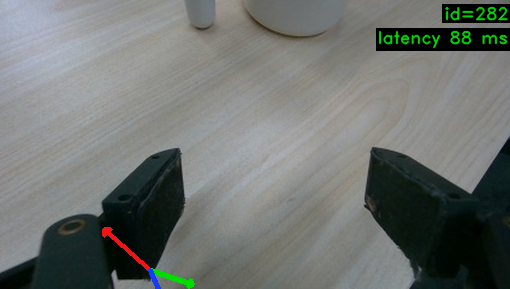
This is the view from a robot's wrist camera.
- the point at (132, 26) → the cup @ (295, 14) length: 0.101 m
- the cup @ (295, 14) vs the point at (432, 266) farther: the cup @ (295, 14)
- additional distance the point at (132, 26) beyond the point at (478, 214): 0.101 m
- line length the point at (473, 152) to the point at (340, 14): 0.112 m
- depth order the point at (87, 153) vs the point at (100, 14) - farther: the point at (100, 14)
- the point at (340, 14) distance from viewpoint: 0.166 m
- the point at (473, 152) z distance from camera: 0.143 m
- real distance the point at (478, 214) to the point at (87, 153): 0.146 m
